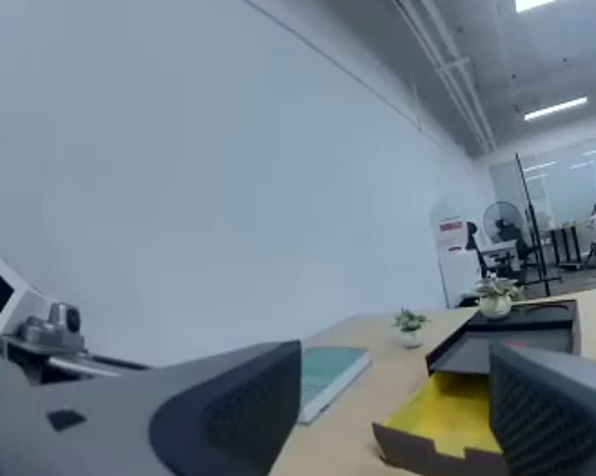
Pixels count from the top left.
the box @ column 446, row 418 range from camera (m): 0.30
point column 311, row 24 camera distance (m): 1.40
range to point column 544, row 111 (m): 3.26
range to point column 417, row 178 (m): 2.17
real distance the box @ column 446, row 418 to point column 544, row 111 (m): 5.66
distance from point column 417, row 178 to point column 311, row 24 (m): 1.47
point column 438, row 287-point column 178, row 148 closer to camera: point column 178, row 148
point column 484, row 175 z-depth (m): 4.36
